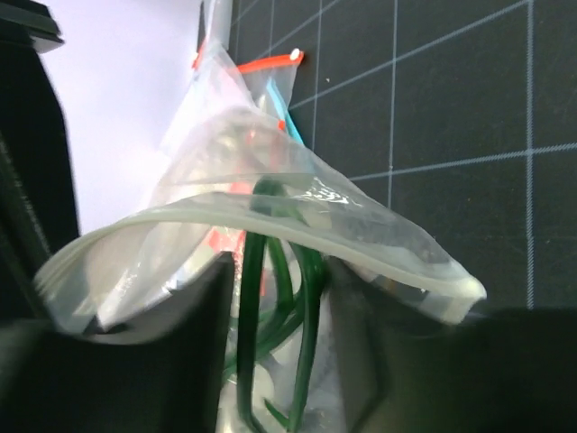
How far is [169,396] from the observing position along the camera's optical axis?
0.199 feet

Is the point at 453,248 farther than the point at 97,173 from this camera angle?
No

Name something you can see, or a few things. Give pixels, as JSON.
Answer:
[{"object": "pale zipper strip", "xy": [270, 221]}]

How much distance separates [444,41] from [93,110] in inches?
24.63

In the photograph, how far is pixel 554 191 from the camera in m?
0.211

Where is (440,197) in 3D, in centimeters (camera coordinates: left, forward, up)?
(-11.5, 27.0, 1.6)

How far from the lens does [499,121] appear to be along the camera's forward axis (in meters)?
0.241

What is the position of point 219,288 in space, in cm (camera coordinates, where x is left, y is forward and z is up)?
(2.1, 10.4, -2.1)

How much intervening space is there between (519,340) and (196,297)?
7.7 cm

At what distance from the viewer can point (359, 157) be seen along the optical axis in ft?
1.122

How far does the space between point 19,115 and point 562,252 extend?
255mm

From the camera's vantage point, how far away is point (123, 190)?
0.685 meters

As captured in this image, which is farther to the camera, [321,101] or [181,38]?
[181,38]

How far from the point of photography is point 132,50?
0.704 meters

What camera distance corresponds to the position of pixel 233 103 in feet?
1.804

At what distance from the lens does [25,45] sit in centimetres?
7.7

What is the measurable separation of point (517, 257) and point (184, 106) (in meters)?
0.623

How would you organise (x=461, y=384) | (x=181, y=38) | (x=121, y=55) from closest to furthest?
(x=461, y=384), (x=121, y=55), (x=181, y=38)
